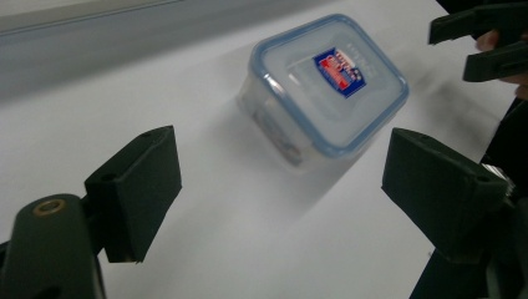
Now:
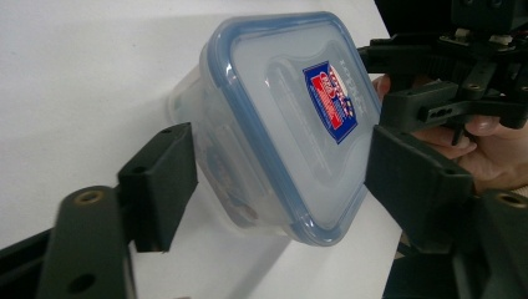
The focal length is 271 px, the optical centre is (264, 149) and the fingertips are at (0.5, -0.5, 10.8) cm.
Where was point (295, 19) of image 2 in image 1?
[305, 28]
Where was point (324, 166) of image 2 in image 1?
[334, 112]
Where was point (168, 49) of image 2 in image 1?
[233, 69]
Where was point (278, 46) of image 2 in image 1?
[293, 48]
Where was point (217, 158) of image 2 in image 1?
[269, 121]
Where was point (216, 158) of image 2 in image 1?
[268, 121]
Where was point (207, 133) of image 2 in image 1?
[260, 107]
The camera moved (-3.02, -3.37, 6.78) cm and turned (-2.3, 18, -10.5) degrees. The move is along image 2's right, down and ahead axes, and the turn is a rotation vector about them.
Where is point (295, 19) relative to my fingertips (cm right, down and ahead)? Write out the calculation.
In image 1: (305, 28)
Lens distortion: small
Corrected for the turn = (305, 28) rotated by (2.3, -18, 10.5) degrees = (242, 18)
Parallax in x = 242 - 295 = -53 px
Pixels from centre = 242 - 264 = -22 px
Depth = (focal length * move right - pixels from centre * move ahead) / parallax = (271 * (-3.02) - (-22) * 6.78) / (-53) = (-818.42 - (-149.16)) / (-53) = -669.26 / (-53) = 12.6 cm
Right of the camera = (x - centre x) * depth / focal length = (295 - 264) * 12.6 / 271 = 1.4 cm
Down from the camera = (y - centre y) * depth / focal length = (19 - 149) * 12.6 / 271 = -6.0 cm
From the fingertips = (right, down, depth) - fingertips = (1.4, -6.0, 12.6) - (0.5, -0.5, 10.8) = (0.9, -5.5, 1.8) cm
Between the fingers? no
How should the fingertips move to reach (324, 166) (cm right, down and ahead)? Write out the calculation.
In image 1: (334, 112)
Lens distortion: small
Corrected for the turn = (334, 112) rotated by (2.3, -18, 10.5) degrees = (254, 108)
Parallax in x = 254 - 324 = -70 px
Pixels from centre = 254 - 264 = -10 px
Depth = (focal length * move right - pixels from centre * move ahead) / parallax = (271 * (-3.02) - (-10) * 6.78) / (-70) = (-818.42 - (-67.8)) / (-70) = -750.62 / (-70) = 10.7 cm
Right of the camera = (x - centre x) * depth / focal length = (324 - 264) * 10.7 / 271 = 2.4 cm
Down from the camera = (y - centre y) * depth / focal length = (166 - 149) * 10.7 / 271 = 0.7 cm
From the fingertips = (right, down, depth) - fingertips = (2.4, 0.7, 10.7) - (0.5, -0.5, 10.8) = (1.9, 1.2, -0.1) cm
Between the fingers? maybe
